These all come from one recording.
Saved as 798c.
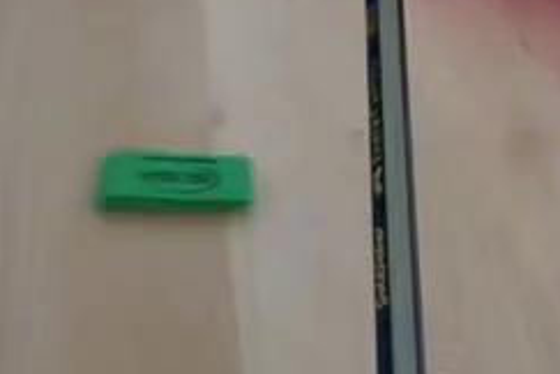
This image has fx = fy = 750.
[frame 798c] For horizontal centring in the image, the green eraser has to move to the right.
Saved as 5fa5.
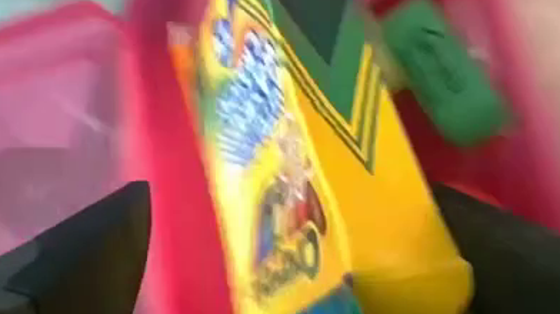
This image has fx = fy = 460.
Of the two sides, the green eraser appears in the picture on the right.
